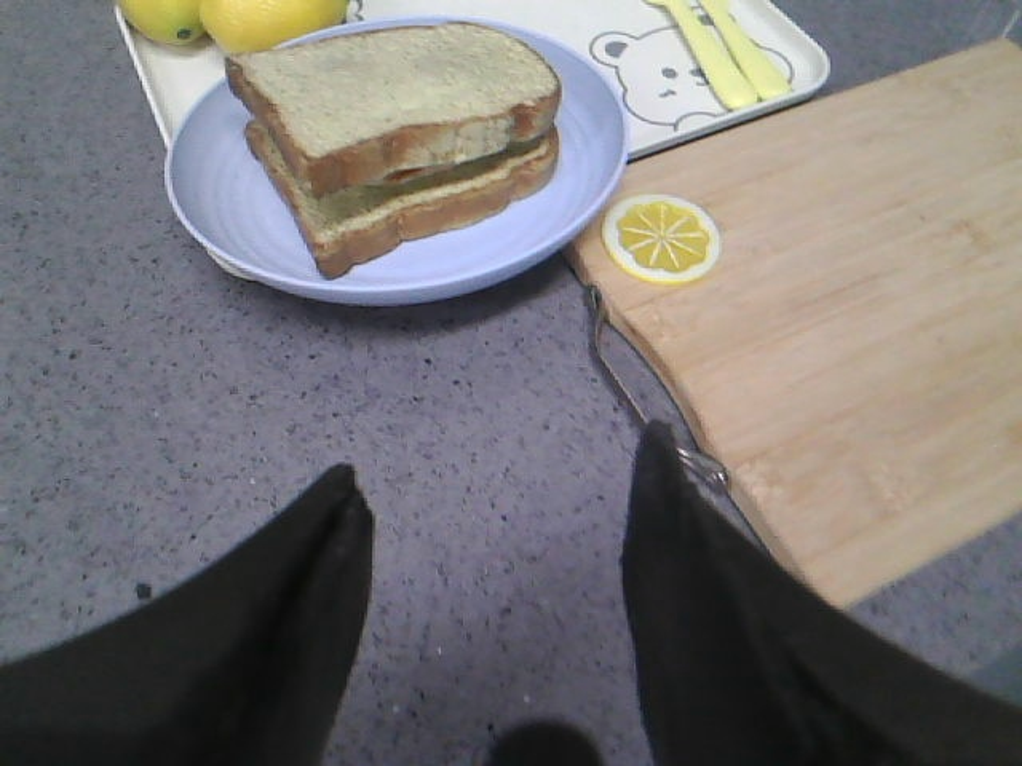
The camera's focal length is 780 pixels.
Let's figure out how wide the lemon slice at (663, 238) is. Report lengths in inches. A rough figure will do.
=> My estimate is 2 inches.
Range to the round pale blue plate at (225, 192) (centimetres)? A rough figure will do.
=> It's 40 centimetres away.
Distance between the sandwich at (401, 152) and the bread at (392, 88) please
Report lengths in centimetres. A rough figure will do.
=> 4 centimetres or so.
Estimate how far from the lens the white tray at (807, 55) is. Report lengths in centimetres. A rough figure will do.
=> It's roughly 49 centimetres from the lens.
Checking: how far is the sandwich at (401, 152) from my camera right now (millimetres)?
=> About 336 millimetres from the camera.
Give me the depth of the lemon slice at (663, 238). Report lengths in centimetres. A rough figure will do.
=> Close to 39 centimetres.
